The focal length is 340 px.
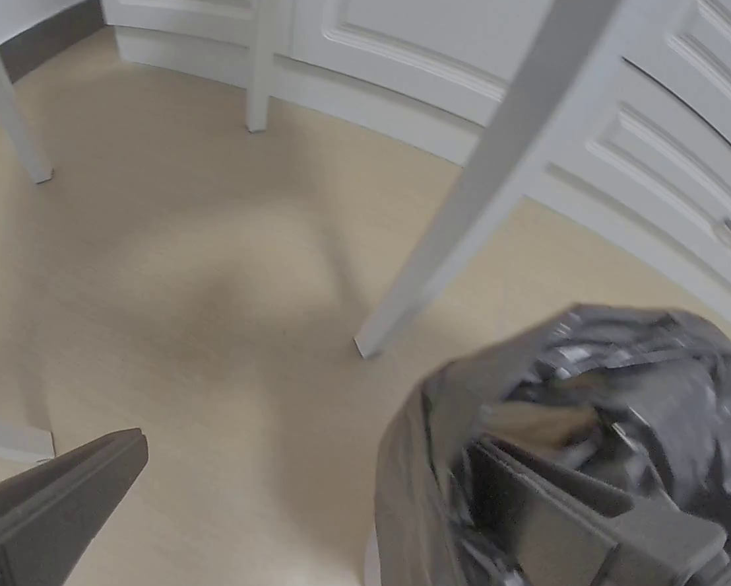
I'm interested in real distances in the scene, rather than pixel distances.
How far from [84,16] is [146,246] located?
73.3 cm

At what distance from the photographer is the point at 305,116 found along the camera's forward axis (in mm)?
509

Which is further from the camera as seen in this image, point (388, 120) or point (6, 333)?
point (388, 120)

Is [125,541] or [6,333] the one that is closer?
[125,541]

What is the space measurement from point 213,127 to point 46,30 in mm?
544

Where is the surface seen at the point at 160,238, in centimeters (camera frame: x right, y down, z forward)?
(-23.2, -6.1, 34.1)

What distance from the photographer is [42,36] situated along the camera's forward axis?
0.402 m

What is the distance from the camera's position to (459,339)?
38.9cm

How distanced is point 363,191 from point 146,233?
0.936 ft

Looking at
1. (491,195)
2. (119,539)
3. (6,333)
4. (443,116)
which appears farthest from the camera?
(443,116)

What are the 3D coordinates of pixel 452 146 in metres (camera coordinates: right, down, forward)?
(0.144, -0.227, 0.515)

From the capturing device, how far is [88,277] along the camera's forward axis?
29.4 cm

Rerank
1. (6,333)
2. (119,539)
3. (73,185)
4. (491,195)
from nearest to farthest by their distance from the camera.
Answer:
(491,195), (119,539), (6,333), (73,185)

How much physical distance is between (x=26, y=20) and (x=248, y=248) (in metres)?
0.744

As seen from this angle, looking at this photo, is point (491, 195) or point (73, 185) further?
point (73, 185)

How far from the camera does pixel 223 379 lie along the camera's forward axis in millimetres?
295

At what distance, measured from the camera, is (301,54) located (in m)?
0.433

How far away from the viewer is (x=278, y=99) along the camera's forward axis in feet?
1.697

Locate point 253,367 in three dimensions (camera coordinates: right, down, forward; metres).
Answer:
(-0.104, 0.072, 0.309)

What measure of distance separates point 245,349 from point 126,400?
12.4 cm

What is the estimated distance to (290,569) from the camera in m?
0.238

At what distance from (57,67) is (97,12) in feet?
0.714

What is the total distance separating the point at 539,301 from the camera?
0.446m
